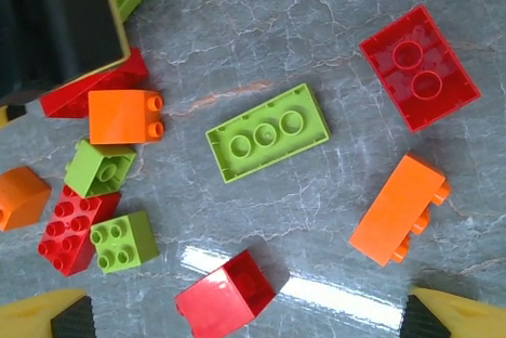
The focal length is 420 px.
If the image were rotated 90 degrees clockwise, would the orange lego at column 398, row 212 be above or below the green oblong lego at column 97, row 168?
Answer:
below
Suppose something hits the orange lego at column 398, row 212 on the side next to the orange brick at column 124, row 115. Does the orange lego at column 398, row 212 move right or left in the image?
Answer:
right
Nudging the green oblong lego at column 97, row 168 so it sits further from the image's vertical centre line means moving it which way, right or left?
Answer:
left
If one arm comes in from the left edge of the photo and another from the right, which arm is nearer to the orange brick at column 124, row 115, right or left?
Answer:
left
